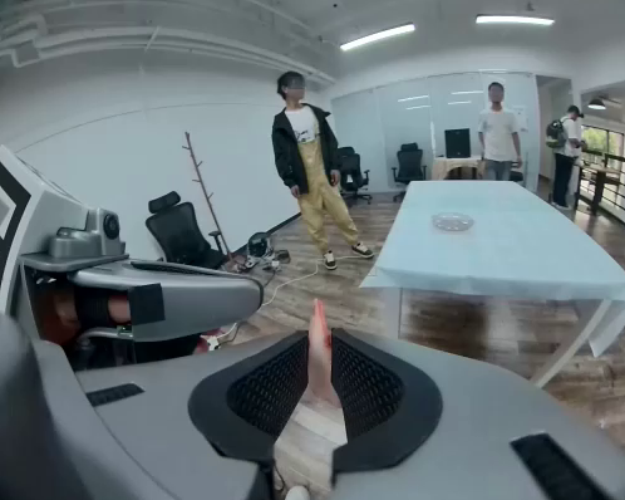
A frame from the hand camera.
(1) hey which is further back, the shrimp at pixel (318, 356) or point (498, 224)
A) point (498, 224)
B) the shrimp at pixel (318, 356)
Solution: A
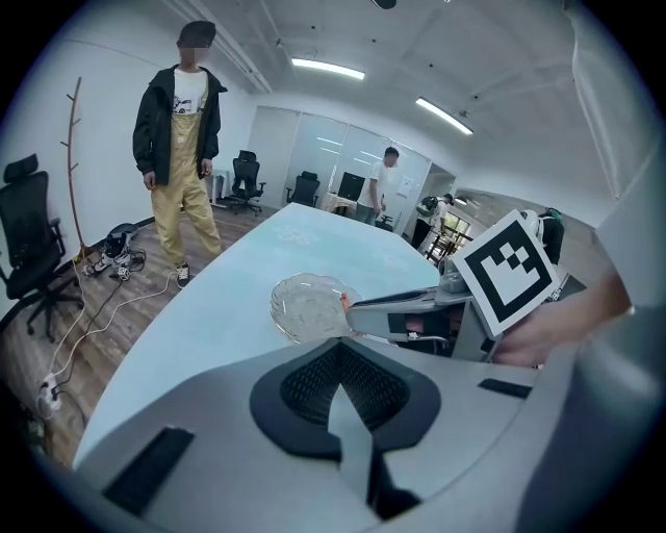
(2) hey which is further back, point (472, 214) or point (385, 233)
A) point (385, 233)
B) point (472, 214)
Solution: B
